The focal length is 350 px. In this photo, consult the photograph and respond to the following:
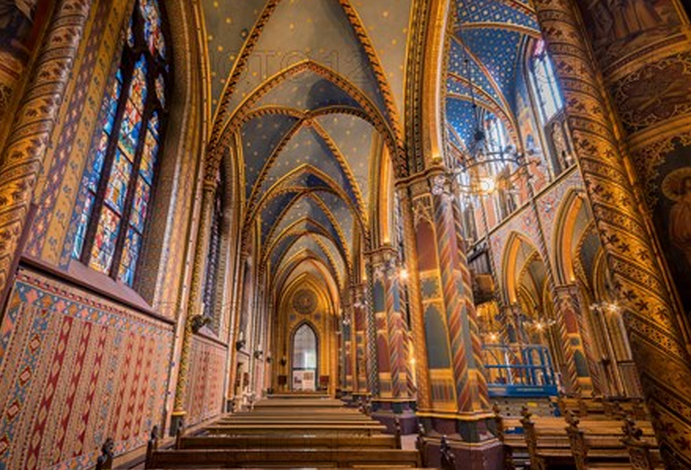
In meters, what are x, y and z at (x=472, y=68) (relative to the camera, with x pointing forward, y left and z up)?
(14.05, -4.70, 6.37)

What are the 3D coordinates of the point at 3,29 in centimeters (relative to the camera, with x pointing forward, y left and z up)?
(240, 263, 158)

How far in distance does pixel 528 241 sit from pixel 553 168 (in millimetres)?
2984

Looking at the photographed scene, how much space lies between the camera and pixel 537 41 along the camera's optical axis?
13.4 m

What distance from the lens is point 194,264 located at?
22.4 ft

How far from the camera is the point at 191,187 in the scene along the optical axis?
689cm

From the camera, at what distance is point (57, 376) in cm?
296

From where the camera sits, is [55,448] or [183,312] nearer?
[55,448]

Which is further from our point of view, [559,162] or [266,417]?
[559,162]

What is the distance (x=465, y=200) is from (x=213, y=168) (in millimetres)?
15706

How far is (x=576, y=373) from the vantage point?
12.9 meters

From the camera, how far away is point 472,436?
5725mm

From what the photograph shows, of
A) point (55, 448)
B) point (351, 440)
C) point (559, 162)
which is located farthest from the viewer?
point (559, 162)

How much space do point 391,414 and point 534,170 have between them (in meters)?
11.3

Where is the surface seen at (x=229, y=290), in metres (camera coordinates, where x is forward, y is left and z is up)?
(10.30, 3.69, -1.71)

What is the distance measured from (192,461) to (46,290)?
2.05 metres

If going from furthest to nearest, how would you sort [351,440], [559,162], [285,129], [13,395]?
1. [559,162]
2. [285,129]
3. [351,440]
4. [13,395]

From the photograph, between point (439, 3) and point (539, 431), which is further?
point (439, 3)

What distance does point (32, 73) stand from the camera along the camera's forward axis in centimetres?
253

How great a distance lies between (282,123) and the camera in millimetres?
11350

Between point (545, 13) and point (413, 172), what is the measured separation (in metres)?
4.64

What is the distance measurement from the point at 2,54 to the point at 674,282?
196 inches

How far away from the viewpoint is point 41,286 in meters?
2.80
